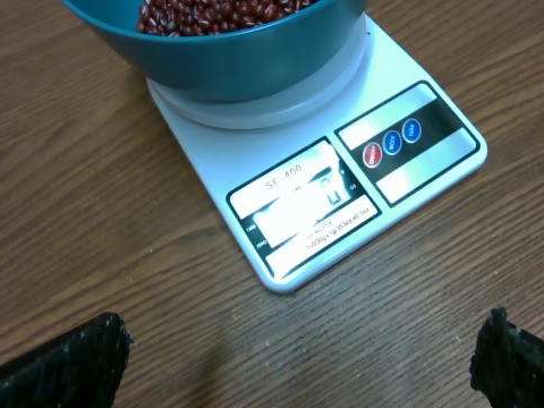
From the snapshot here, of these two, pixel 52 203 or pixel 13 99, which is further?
pixel 13 99

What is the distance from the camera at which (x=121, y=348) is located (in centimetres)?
9.9

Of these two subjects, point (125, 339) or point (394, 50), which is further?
point (394, 50)

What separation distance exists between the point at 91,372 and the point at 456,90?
0.829 ft

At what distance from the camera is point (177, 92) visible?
203 millimetres

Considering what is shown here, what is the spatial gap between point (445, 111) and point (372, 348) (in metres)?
0.14

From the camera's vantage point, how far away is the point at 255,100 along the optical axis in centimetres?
20.1

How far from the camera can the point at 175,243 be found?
224 mm

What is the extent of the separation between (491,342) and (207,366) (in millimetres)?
148

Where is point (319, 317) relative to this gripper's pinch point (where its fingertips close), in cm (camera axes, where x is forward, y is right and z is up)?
(10.0, 1.7, -2.7)

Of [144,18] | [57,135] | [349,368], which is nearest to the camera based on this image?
[349,368]

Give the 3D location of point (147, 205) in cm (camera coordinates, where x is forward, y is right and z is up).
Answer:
(23.7, -7.6, -0.1)

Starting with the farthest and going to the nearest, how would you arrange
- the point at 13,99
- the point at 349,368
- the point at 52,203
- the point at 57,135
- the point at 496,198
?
the point at 13,99 → the point at 57,135 → the point at 52,203 → the point at 496,198 → the point at 349,368

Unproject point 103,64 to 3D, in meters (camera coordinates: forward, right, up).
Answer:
(0.292, -0.127, 0.106)

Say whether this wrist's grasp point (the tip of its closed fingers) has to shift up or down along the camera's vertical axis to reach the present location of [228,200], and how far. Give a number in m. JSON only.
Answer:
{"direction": "up", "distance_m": 0.036}

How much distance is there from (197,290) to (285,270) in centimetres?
5.4

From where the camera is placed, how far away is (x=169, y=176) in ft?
0.80

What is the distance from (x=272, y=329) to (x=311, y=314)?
0.02 metres

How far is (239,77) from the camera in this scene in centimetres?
17.1

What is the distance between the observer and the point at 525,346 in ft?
0.24

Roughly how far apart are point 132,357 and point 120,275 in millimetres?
46

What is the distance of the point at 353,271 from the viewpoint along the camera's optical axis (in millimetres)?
201

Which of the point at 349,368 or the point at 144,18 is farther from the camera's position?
the point at 144,18

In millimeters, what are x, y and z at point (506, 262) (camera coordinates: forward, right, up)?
(190, 129, -32)

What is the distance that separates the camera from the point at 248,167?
8.37 inches

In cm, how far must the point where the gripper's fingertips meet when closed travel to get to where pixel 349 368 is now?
10.5

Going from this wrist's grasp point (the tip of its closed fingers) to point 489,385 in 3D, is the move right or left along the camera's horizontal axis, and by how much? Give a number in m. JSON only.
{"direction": "right", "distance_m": 0.045}
